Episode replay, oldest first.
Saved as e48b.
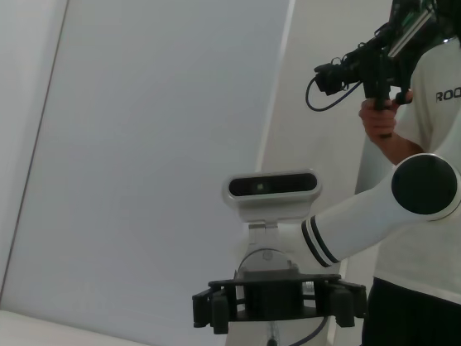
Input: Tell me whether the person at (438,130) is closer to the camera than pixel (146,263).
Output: no
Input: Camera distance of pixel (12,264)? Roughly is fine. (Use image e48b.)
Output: 870 mm
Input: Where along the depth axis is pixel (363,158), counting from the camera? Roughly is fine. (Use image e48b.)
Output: 2087 mm
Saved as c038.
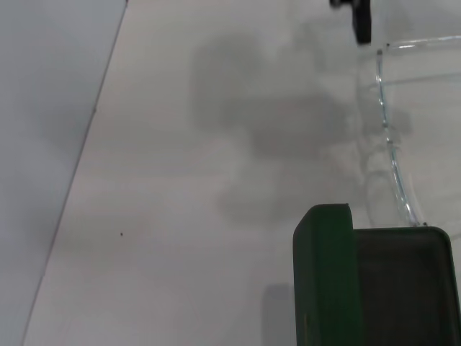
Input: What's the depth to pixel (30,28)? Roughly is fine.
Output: 355 mm
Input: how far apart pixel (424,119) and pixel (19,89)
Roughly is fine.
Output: 317 mm
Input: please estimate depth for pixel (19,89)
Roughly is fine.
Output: 347 mm
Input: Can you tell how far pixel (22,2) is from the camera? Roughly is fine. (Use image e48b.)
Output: 755 mm
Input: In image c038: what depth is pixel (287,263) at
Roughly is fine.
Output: 336 mm
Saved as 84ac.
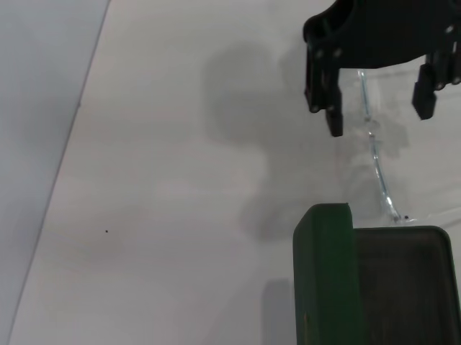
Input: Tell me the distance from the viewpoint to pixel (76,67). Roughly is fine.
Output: 435 mm
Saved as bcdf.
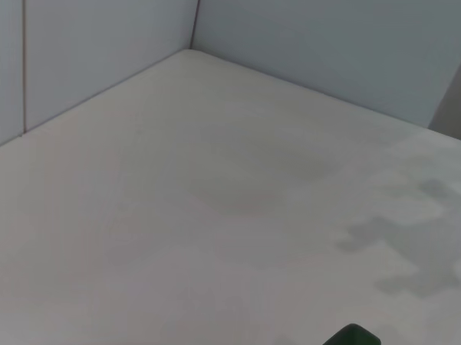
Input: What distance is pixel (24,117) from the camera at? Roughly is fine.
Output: 424 mm
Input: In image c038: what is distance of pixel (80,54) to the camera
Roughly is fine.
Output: 417 mm
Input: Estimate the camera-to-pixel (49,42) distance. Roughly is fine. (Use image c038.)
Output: 376 mm
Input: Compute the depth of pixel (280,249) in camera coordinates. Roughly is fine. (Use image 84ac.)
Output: 337 mm
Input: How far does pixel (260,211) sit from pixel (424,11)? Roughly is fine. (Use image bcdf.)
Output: 387 mm
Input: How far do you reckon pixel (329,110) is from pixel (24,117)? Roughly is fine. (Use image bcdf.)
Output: 411 mm
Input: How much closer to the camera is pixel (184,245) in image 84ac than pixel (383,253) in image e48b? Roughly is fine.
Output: 813 mm
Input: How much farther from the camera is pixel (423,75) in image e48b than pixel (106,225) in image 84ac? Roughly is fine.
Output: 781 mm
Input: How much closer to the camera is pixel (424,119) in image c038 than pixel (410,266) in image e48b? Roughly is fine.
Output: 762 mm
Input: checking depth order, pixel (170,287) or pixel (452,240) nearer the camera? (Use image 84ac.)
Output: pixel (452,240)
